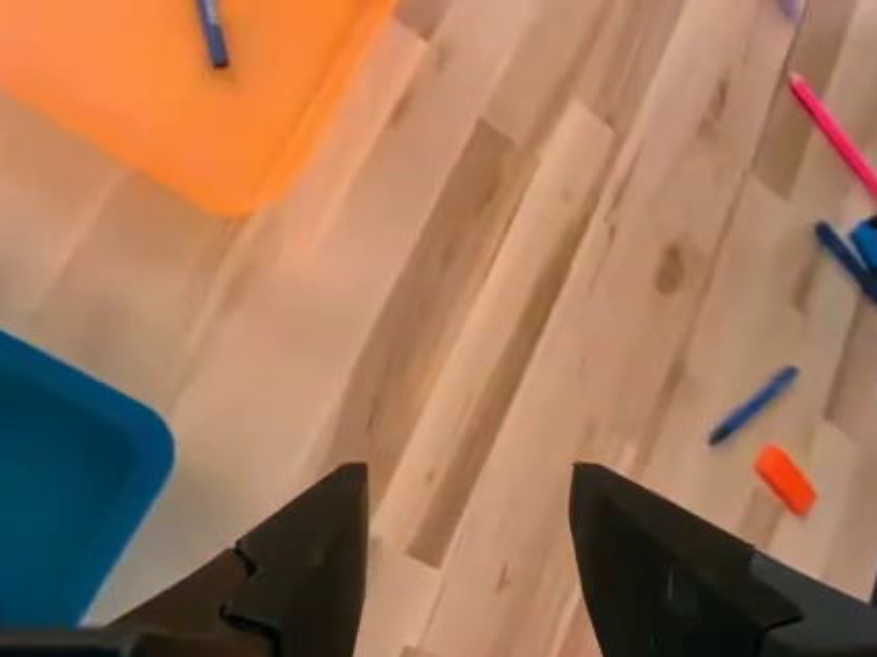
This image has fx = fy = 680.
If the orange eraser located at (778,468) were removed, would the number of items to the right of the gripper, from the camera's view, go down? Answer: yes
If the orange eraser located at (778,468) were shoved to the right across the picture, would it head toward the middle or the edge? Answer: the edge
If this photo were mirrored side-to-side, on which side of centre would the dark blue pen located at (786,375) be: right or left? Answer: left
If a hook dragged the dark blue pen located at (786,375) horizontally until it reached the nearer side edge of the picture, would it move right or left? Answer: right
